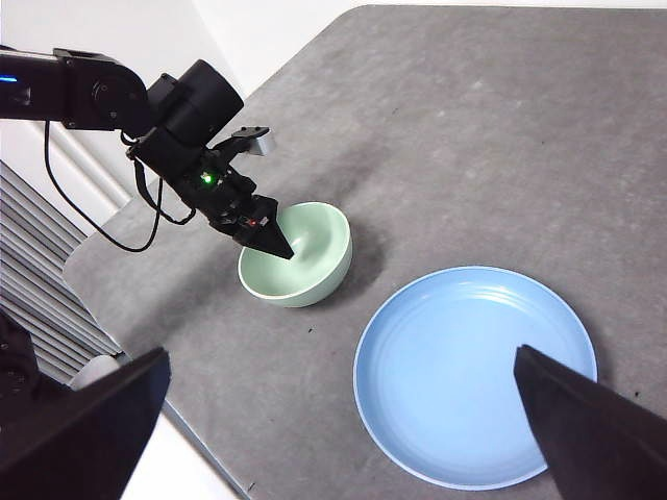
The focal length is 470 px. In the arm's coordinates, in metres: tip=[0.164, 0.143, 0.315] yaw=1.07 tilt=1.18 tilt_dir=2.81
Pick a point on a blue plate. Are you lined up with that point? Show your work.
Blue plate: pixel (439, 403)
Where the gripper would land if lowered straight down: below the picture
Error right in the picture ≈ -0.025 m
Error up in the picture ≈ 0.124 m
Picture right, in the arm's axes = (cos(yaw), sin(yaw)) = (cos(1.07), sin(1.07)) = (0.480, 0.877)
Picture up, in the arm's axes = (-sin(yaw), cos(yaw)) = (-0.877, 0.480)
Move = error right × picture right + error up × picture up = -0.025 × (0.480, 0.877) + 0.124 × (-0.877, 0.480) = (-0.121, 0.038) m
New position = tip + move = (0.164, 0.143) + (-0.121, 0.038) = (0.043, 0.181) m
Distance to move = √((-0.121)² + 0.038²) = 0.127 m
Lined up (within 0.02 m)? 0.127 ≥ 0.02, so no
